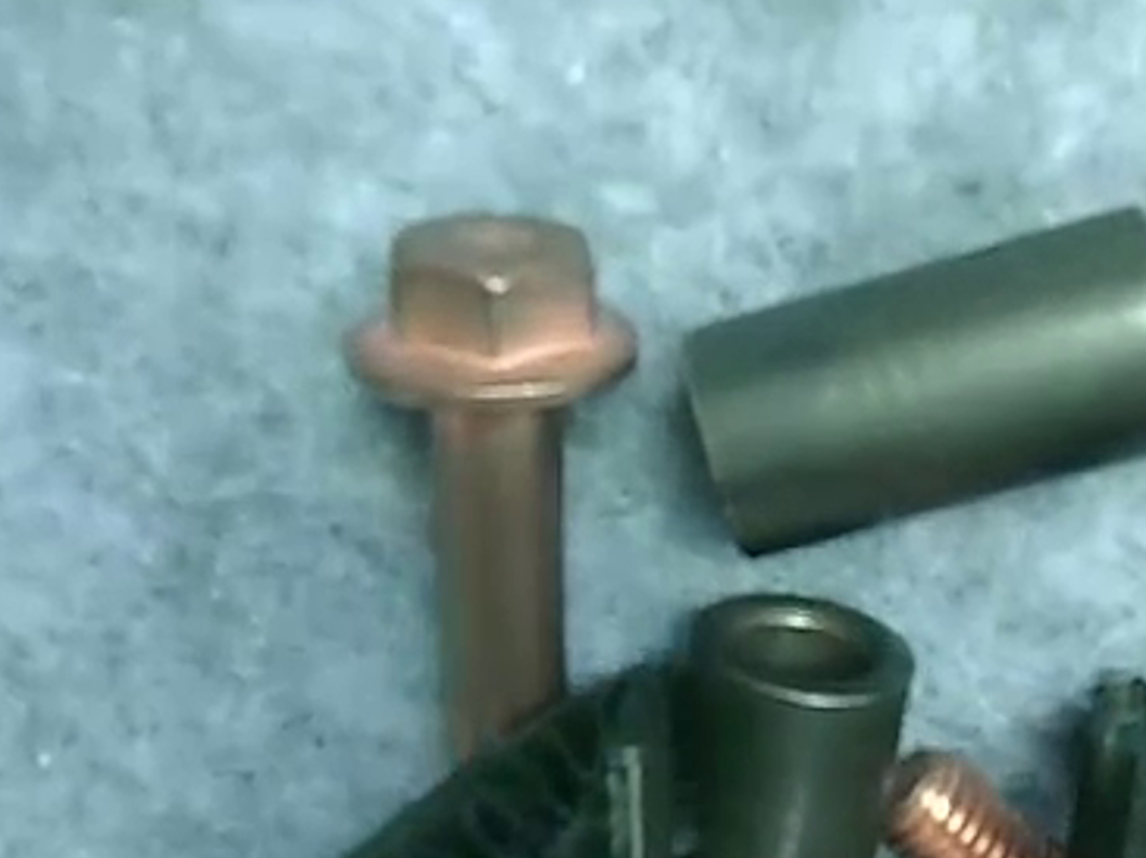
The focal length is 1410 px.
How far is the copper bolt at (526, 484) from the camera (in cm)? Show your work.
Physical span ≈ 3.4 cm
Edge pixels: (460, 216), (563, 632)
Span in pixels = √((563 − 460)² + (632 − 216)²) = 429 px
Distance from the camera = focal length × physical span / span in pixels = 1410 × 3.4 / 429 = 11.2 cm
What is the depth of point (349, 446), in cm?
11.2
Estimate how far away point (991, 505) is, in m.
0.11
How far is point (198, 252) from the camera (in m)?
0.11
